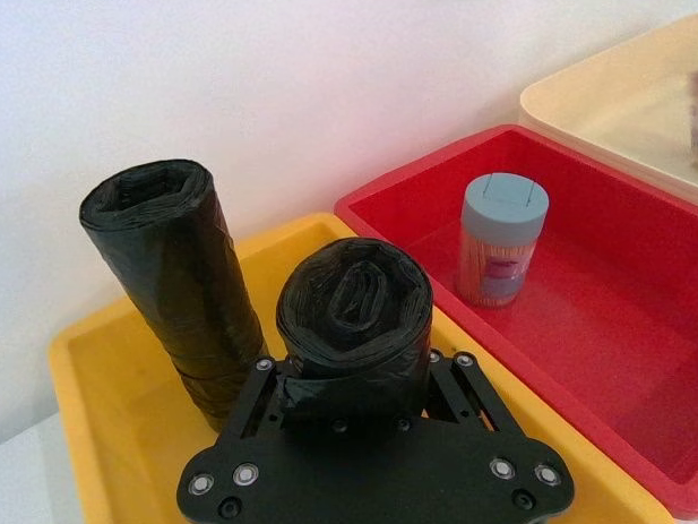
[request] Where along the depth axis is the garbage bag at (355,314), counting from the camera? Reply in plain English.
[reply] Approximately 12.3 cm.
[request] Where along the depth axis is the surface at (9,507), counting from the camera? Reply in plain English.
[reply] Approximately 23.2 cm.
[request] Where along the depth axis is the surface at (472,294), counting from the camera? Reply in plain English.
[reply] Approximately 31.0 cm.
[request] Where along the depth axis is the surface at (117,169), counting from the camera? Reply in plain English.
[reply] Approximately 22.8 cm.
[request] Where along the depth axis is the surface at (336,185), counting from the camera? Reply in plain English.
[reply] Approximately 33.4 cm.
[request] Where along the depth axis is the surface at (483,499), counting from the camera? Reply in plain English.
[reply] Approximately 9.3 cm.
